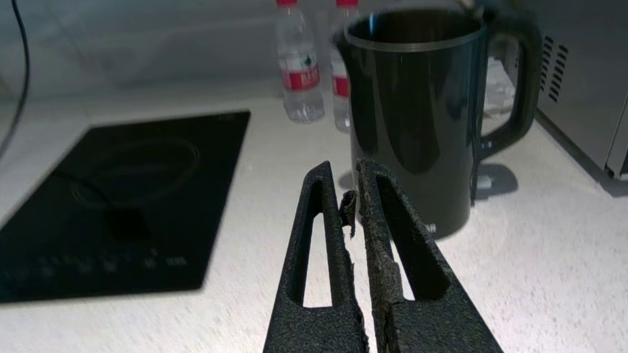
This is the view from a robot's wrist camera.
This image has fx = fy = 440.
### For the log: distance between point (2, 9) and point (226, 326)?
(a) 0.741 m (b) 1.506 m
a

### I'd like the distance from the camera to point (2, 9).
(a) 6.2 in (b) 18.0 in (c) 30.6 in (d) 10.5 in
c

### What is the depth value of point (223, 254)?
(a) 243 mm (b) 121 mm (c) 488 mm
c

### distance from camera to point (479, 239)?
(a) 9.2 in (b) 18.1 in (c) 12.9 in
b

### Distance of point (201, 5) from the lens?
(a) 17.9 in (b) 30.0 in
b

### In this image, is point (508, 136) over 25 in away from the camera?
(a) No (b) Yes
a

